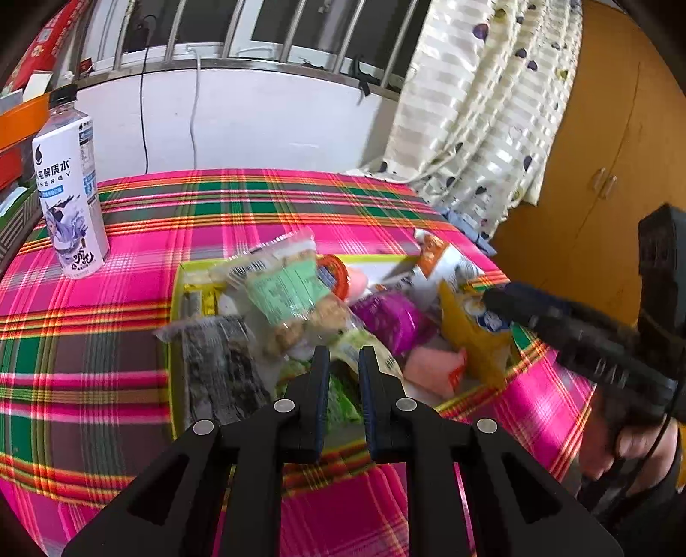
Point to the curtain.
(485, 120)
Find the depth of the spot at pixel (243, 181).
38.7 centimeters.
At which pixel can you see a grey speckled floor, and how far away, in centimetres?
I can't answer that: there isn't a grey speckled floor in the photo.
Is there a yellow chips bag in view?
Yes.
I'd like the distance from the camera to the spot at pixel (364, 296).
20.9 centimeters.
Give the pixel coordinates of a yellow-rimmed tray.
(176, 300)
